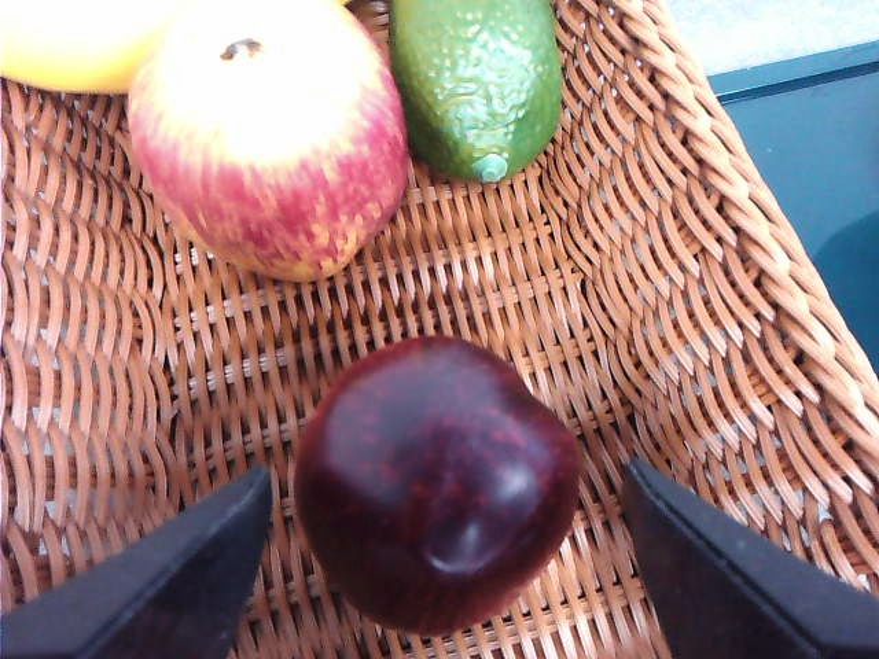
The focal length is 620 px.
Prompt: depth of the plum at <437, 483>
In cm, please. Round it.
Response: 12 centimetres

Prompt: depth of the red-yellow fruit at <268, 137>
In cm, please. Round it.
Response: 14 centimetres

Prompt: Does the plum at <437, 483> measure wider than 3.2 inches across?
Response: no

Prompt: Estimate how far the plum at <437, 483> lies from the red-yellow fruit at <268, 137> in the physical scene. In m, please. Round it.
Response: 0.09 metres

